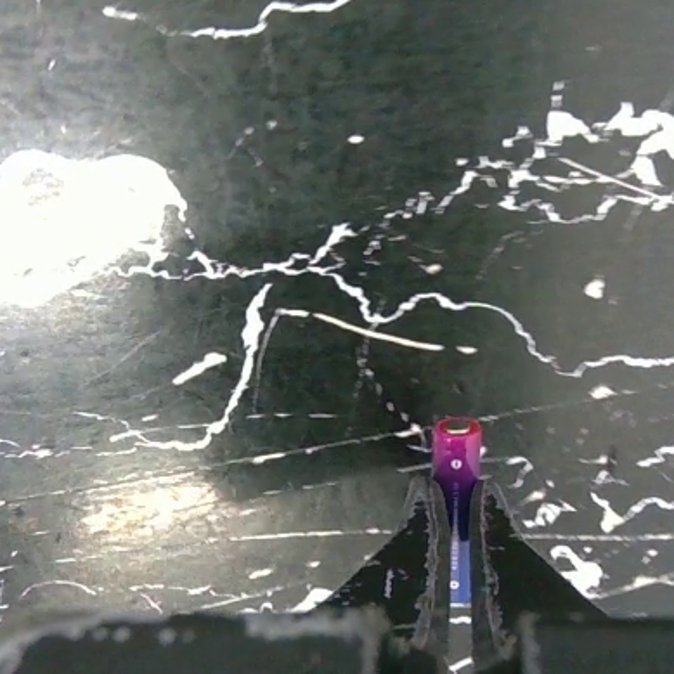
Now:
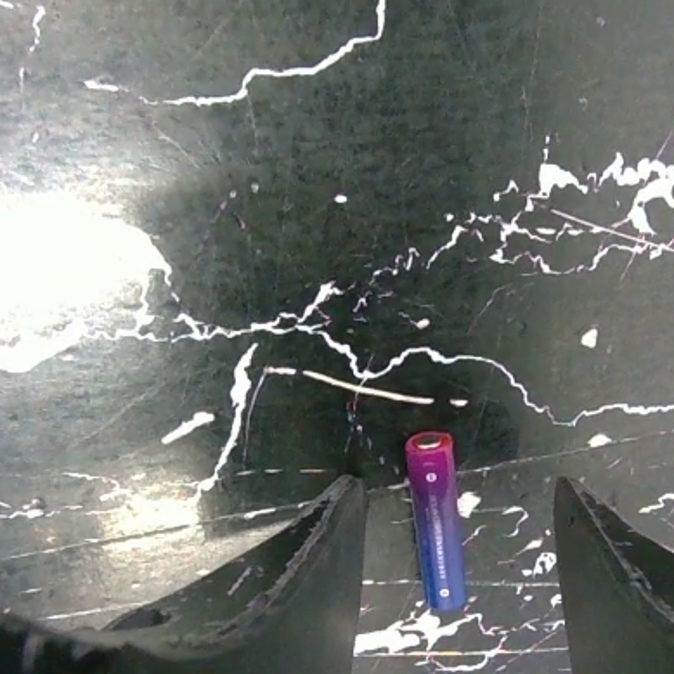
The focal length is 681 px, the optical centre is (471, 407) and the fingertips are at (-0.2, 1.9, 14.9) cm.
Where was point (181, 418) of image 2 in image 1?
[192, 358]
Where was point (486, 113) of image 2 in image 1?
[498, 58]
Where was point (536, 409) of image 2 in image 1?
[541, 359]
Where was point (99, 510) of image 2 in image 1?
[109, 451]
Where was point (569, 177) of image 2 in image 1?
[578, 126]
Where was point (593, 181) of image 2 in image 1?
[599, 130]
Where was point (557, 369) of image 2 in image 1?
[562, 319]
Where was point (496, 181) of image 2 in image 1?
[506, 126]
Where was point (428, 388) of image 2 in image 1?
[437, 335]
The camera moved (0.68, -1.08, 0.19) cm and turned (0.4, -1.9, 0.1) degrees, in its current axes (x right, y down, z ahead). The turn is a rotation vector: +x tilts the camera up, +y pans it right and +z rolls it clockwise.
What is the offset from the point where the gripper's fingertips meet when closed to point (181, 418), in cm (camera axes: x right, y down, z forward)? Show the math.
Same point in image 1: (192, 358)
Lens distortion: small
Corrected for the turn = (192, 358) rotated by (-0.4, 1.9, -0.1) degrees = (218, 364)
Parallax in y = 364 - 418 = -54 px
Pixels from centre = 364 - 407 = -43 px
Depth = (focal length * move down - pixels from centre * move ahead) / parallax = (681 * (-1.08) - (-43) * 0.19) / (-54) = (-735.48 - (-8.17)) / (-54) = -727.31 / (-54) = 13.5 cm
Right of the camera = (x - centre x) * depth / focal length = (181 - 471) * 13.5 / 681 = -5.7 cm
Down from the camera = (y - centre y) * depth / focal length = (418 - 407) * 13.5 / 681 = 0.2 cm
From the fingertips = (right, down, depth) - fingertips = (-5.7, 0.2, 13.5) - (-0.2, 1.9, 14.9) = (-5.5, -1.7, -1.4) cm
If I closed now, would that point be between the fingertips? no
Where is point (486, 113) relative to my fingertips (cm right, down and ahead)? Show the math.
Same point in image 1: (498, 58)
Lens distortion: small
Corrected for the turn = (498, 58) rotated by (-0.4, 1.9, -0.1) degrees = (520, 63)
Parallax in y = 63 - 113 = -50 px
Pixels from centre = 63 - 407 = -344 px
Depth = (focal length * move down - pixels from centre * move ahead) / parallax = (681 * (-1.08) - (-344) * 0.19) / (-50) = (-735.48 - (-65.36)) / (-50) = -670.12 / (-50) = 13.4 cm
Right of the camera = (x - centre x) * depth / focal length = (486 - 471) * 13.4 / 681 = 0.3 cm
Down from the camera = (y - centre y) * depth / focal length = (113 - 407) * 13.4 / 681 = -5.8 cm
From the fingertips = (right, down, depth) - fingertips = (0.3, -5.8, 13.4) - (-0.2, 1.9, 14.9) = (0.5, -7.7, -1.5) cm
If I closed now, would that point be between the fingertips? no
